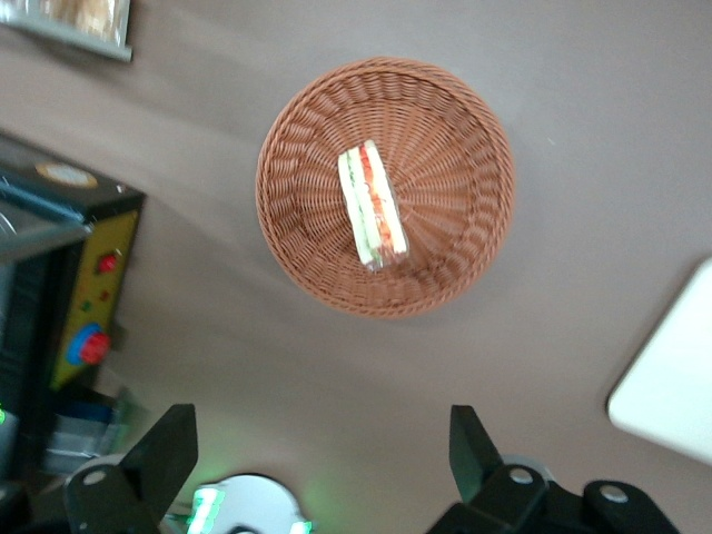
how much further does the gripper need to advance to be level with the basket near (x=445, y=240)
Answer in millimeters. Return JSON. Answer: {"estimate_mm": 389}
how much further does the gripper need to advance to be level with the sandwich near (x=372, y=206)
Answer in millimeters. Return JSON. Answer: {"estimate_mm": 310}
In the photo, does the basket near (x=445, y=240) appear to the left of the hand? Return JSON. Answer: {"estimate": false}
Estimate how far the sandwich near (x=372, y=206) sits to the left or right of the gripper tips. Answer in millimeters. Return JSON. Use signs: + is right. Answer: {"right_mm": 28}
